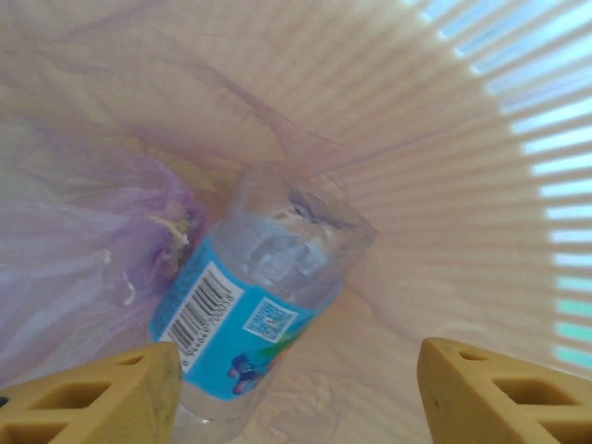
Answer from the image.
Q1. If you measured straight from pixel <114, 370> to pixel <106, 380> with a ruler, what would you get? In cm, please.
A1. 0.3

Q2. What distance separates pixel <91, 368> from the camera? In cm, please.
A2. 7.6

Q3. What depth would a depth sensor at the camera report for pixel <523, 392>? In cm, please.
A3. 7.1

